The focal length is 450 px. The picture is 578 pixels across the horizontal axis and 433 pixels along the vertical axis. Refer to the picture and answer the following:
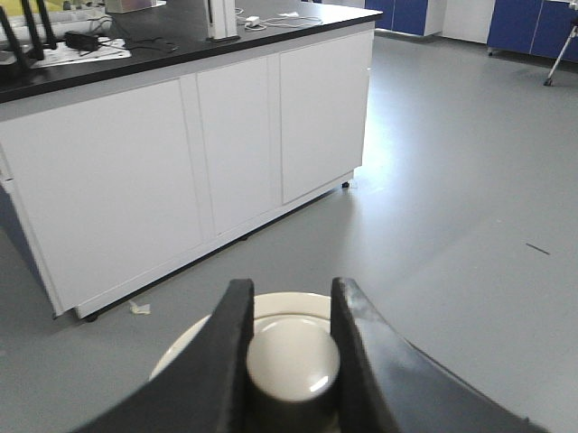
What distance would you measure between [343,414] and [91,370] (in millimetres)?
1407

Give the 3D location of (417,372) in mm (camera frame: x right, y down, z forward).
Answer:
(22, 29, 75)

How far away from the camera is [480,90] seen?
11.088ft

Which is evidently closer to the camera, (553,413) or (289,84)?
(553,413)

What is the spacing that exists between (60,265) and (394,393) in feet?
4.703

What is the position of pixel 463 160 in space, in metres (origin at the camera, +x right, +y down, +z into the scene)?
(0.937, -0.223, 2.406)

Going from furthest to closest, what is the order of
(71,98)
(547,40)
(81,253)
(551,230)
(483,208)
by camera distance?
1. (547,40)
2. (483,208)
3. (551,230)
4. (81,253)
5. (71,98)

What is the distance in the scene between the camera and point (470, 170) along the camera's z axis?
2305 mm

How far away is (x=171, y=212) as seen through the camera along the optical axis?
59.22 inches

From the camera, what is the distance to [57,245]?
128.7 cm

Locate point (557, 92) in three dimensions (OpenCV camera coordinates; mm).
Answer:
(1965, -801, 3293)

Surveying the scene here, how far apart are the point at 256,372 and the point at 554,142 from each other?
2915 millimetres

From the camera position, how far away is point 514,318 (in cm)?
143.9

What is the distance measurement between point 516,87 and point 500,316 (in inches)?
100.33

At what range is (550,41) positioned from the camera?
12.333ft

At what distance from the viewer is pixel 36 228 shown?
123.3 centimetres

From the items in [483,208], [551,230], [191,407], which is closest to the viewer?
[191,407]

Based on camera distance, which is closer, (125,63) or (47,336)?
(125,63)

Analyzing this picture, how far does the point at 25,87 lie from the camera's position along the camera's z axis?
1.059m

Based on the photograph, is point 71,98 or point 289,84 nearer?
point 71,98

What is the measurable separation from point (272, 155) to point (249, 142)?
0.437ft

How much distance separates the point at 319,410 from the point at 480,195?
219.0 centimetres

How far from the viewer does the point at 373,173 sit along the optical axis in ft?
7.563
